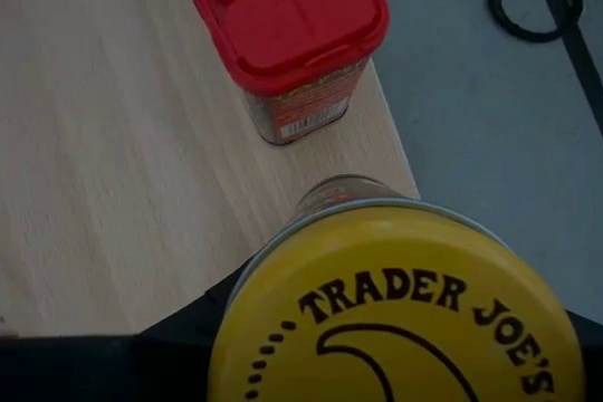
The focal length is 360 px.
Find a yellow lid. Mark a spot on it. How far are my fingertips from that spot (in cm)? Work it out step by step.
Where the fingertips would meet: pixel (359, 264), depth: about 10.9 cm
Yellow lid: pixel (391, 310), depth: about 4.9 cm
Ahead = object depth - fingertip depth = 4.9 - 10.9 = -6.0 cm
Right of the fingertips: about -0.1 cm
Down from the fingertips: about -0.4 cm
Straight-line distance = sqrt(ahead^2 + right^2 + down^2) = sqrt((-6.0)^2 + (-0.1)^2 + (-0.4)^2) = 6.0 cm
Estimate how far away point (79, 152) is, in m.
0.17
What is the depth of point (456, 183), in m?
1.09
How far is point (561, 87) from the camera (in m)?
1.14
